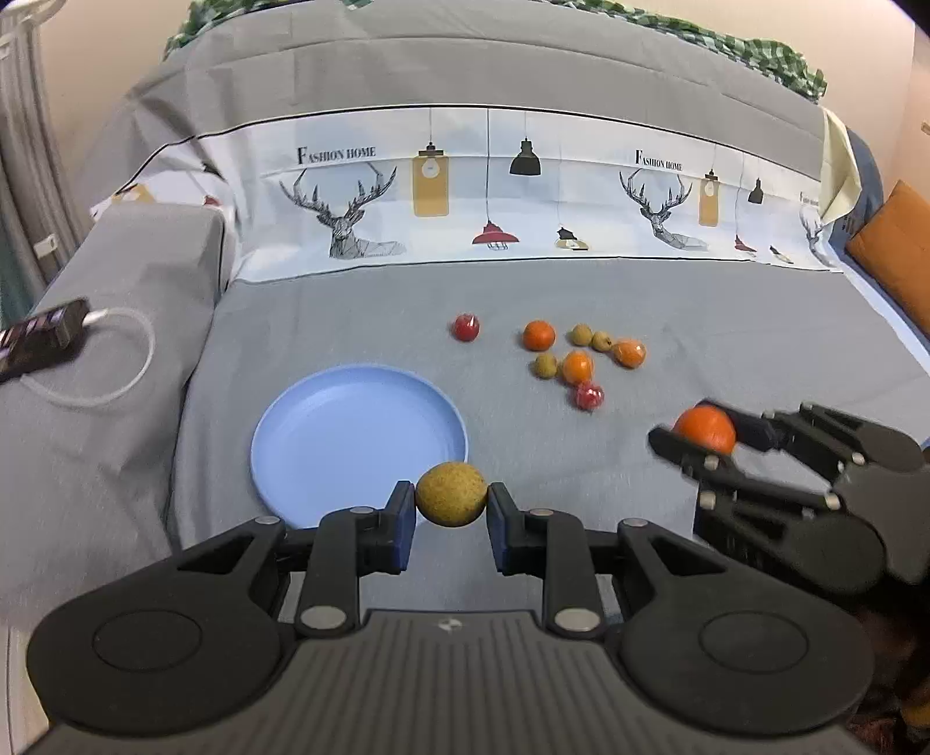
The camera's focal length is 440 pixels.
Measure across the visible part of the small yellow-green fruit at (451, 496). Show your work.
Actual size ≈ 2.2 cm
Edges: (451, 462), (451, 527)
Size in pixels = 527 − 462 = 65 px
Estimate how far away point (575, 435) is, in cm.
43.4
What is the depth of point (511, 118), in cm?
63.0
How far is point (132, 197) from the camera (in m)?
0.462
